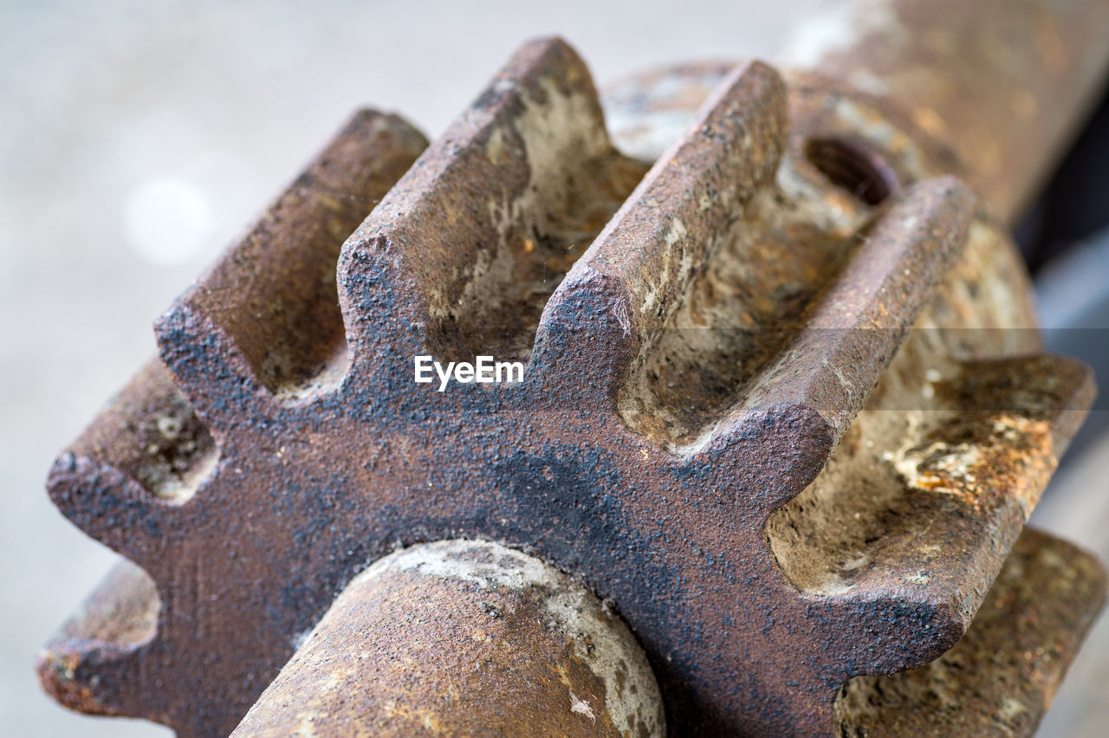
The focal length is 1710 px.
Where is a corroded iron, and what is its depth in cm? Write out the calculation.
Pixel: (475, 647)
Edges: (282, 670), (641, 650)
Apparent size = √((641 - 282)² + (670 - 650)²) = 360 px
True size ≈ 3.0 cm
Depth = focal length · true size / apparent size = 1710 · 3.0 / 360 = 14.2 cm
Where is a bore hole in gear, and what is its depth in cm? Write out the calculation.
Pixel: (852, 169)
Edges: (807, 142), (893, 191)
Apparent size = √((893 - 807)² + (191 - 142)²) = 99 px
True size ≈ 1.2 cm
Depth = focal length · true size / apparent size = 1710 · 1.2 / 99 = 20.7 cm
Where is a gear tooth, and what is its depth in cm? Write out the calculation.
Pixel: (486, 219)
Edges: (369, 372), (593, 83)
Apparent size = √((593 - 369)² + (372 - 83)²) = 366 px
True size ≈ 3.4 cm
Depth = focal length · true size / apparent size = 1710 · 3.4 / 366 = 15.9 cm
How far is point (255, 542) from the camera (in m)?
0.163
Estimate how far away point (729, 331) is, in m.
0.163
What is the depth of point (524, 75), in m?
0.174
